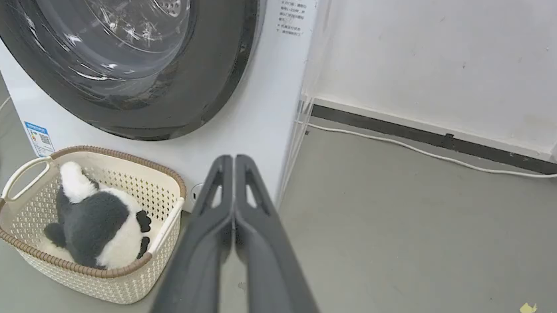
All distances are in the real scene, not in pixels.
* **Euclidean pixel <522, 85>–pixel <1, 102>:** 149.1 centimeters
* **pixel <433, 167> distance from pixel <272, 119>:** 65.8 centimeters
* **viewer distance to pixel <272, 119>:** 47.9 centimeters
